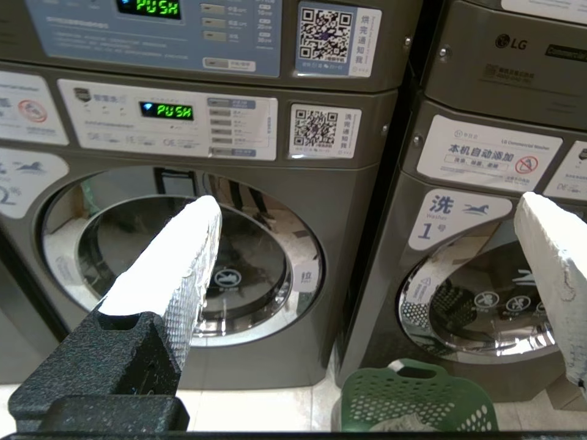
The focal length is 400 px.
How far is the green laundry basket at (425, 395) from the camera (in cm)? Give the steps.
Real size ≈ 37.3 cm
Edges: (342, 395), (487, 395)
Size in pixels = 487 − 342 = 145 px
Distance = focal length × real size ÷ size in pixels = 400 × 37.3 ÷ 145 = 102.9 cm
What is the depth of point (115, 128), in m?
0.57
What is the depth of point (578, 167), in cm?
61.7
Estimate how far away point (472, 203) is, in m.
0.68
